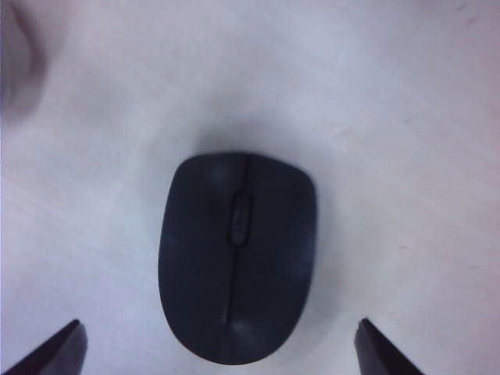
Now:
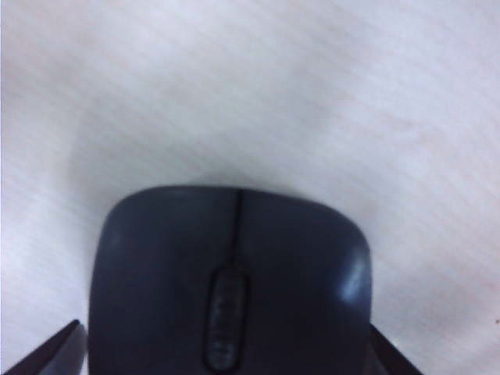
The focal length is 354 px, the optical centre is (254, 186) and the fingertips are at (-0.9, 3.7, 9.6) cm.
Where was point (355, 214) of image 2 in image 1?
[310, 174]
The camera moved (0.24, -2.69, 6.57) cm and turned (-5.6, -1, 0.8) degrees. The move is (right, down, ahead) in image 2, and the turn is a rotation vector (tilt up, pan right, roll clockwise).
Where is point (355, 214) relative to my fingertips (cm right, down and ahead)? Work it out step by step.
Same point in image 1: (310, 174)
Lens distortion: small
With the camera's turn undone = (310, 174) rotated by (5.6, 1, -0.8) degrees = (316, 138)
Disparity in y = 138 - 214 = -76 px
Pixels from centre = 138 - 186 = -48 px
Depth = (focal length * move down - pixels from centre * move ahead) / disparity = (354 * (-2.69) - (-48) * 6.57) / (-76) = (-952.26 - (-315.36)) / (-76) = -636.9 / (-76) = 8.4 cm
Right of the camera = (x - centre x) * depth / focal length = (355 - 254) * 8.4 / 354 = 2.4 cm
Down from the camera = (y - centre y) * depth / focal length = (214 - 186) * 8.4 / 354 = 0.7 cm
Offset = (right, down, depth) - fingertips = (2.4, 0.7, 8.4) - (-0.9, 3.7, 9.6) = (3.3, -3.0, -1.2) cm
Would the fingertips close on that exact spot? no
